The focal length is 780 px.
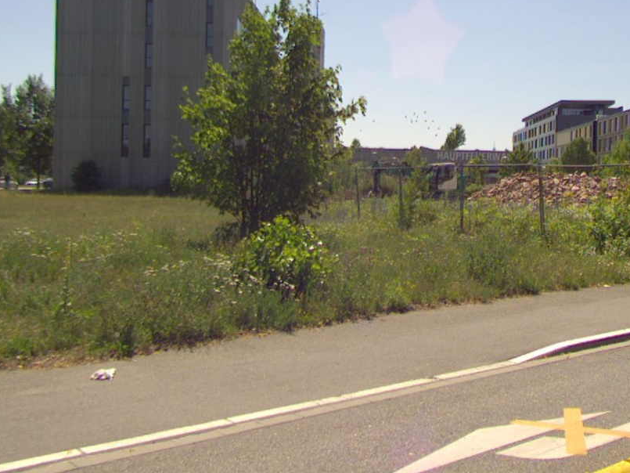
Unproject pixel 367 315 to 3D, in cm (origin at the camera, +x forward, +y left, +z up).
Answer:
(888, -61, -85)

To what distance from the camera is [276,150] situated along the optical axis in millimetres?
16335

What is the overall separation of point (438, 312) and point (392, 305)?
0.55 m

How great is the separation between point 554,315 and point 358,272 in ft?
8.64

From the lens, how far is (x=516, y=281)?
428 inches

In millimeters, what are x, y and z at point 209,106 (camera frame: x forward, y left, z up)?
(16277, 2191, 2612)

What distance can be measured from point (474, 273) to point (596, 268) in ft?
8.69

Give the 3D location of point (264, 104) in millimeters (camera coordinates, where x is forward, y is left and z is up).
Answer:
(17762, 1136, 2905)

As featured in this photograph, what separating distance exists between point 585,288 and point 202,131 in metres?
9.05

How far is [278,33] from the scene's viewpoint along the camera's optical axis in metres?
16.1

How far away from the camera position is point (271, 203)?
15844 millimetres

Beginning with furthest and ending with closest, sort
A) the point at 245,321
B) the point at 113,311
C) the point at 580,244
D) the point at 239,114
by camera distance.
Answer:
the point at 239,114 > the point at 580,244 > the point at 245,321 > the point at 113,311

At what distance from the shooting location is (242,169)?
16.7 m

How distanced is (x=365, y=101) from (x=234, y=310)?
9287 millimetres

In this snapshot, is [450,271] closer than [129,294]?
No

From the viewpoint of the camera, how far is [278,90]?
18.0 meters

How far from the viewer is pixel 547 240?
16.3m

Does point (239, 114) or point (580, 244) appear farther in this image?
point (239, 114)

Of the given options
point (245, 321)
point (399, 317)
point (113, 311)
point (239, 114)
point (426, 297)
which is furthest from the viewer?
point (239, 114)

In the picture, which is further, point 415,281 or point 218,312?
point 415,281

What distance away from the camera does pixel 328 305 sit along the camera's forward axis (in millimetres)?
8689

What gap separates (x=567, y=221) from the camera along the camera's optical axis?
54.0ft

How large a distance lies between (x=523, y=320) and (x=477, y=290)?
159 centimetres
